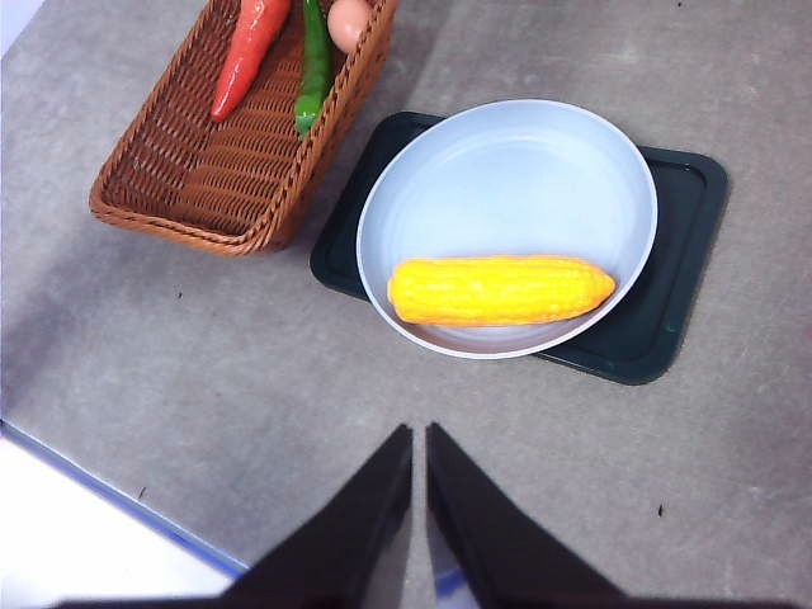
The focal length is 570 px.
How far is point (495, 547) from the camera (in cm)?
7.4
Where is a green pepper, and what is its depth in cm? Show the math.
Pixel: (310, 70)
Endpoints: (300, 69), (331, 71)
Span in the image = √((331 - 300)² + (71 - 69)²) = 31 px
True span ≈ 2.8 cm
Distance = focal length · true span / span in the image = 570 · 2.8 / 31 = 51.5 cm
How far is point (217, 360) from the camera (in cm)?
44.1
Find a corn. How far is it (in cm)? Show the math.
Pixel: (501, 288)
Endpoints: (387, 294), (614, 287)
Span in the image = √((614 - 387)² + (294 - 287)²) = 227 px
True span ≈ 13.6 cm
Distance = focal length · true span / span in the image = 570 · 13.6 / 227 = 34.1 cm
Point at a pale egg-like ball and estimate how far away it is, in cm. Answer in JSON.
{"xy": [349, 19], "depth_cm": 47.4}
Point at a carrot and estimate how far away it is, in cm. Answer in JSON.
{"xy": [250, 51], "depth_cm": 51.3}
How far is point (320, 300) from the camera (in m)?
0.434
